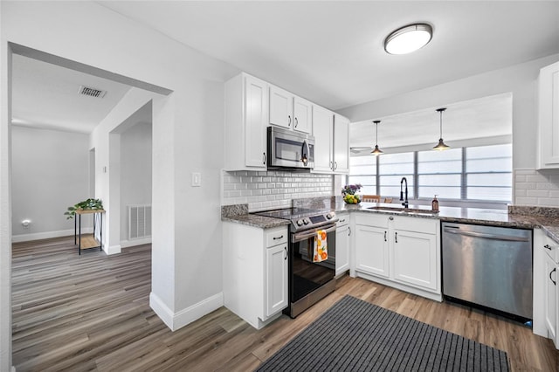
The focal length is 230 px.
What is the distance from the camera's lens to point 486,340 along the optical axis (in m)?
1.85

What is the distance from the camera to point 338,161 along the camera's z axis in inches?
140

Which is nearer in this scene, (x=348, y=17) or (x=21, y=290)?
(x=348, y=17)

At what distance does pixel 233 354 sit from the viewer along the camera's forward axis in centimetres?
173

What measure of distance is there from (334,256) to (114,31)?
295 cm

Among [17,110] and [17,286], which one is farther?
[17,110]

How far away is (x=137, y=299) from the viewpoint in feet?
8.39

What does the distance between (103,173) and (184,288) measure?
3.62 meters

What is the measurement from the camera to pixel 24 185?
4.97m

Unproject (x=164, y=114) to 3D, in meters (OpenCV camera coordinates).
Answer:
(-1.11, -0.69, 2.18)

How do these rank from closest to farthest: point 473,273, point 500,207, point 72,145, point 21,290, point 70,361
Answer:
point 70,361 → point 473,273 → point 21,290 → point 72,145 → point 500,207

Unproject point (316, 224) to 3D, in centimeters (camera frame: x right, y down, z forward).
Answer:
(39, 41, 238)

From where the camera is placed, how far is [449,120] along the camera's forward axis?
15.1 feet

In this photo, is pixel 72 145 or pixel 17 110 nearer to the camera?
pixel 17 110

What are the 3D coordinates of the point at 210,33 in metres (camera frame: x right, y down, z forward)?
(-0.61, -1.34, 1.99)

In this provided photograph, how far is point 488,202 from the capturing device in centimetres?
661

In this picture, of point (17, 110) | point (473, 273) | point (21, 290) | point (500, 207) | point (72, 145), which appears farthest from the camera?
point (500, 207)

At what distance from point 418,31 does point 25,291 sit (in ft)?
16.4

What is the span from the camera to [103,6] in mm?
1659

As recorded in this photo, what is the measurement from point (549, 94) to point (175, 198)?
3.47 meters

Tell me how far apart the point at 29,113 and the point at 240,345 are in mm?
5403

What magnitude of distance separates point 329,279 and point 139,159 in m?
4.46

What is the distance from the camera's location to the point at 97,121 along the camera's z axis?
4570 mm
